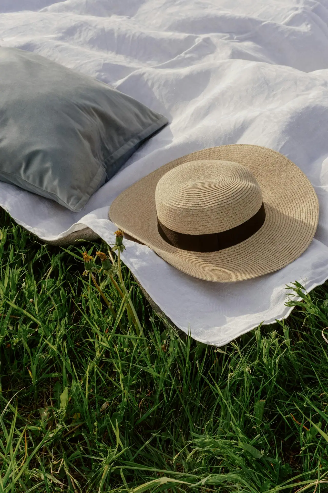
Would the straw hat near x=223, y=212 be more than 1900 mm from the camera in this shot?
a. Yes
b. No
b. No

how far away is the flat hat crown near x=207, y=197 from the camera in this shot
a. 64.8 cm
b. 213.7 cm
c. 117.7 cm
c. 117.7 cm

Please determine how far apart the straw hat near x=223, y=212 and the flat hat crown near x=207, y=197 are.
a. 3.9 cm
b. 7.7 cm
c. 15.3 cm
a. 3.9 cm

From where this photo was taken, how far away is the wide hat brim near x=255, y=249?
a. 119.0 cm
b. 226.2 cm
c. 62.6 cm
a. 119.0 cm

